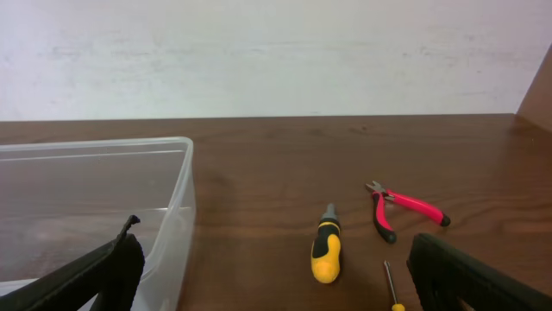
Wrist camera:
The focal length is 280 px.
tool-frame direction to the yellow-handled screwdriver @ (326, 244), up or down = down
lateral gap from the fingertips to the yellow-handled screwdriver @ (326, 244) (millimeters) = right: 51
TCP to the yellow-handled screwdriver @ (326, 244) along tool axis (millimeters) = 140
